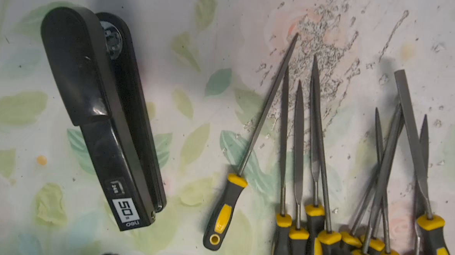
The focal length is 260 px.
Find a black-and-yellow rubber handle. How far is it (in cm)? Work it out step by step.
Pixel: (221, 218)
Edges: (208, 248), (239, 176)
Size in pixels = √((239 - 208)² + (248 - 176)²) = 78 px
Actual size ≈ 6.0 cm
Distance from the camera = focal length · actual size / size in pixels = 260 · 6.0 / 78 = 20.0 cm
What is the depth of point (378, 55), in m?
0.204
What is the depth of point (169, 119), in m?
0.210
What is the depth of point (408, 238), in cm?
22.2
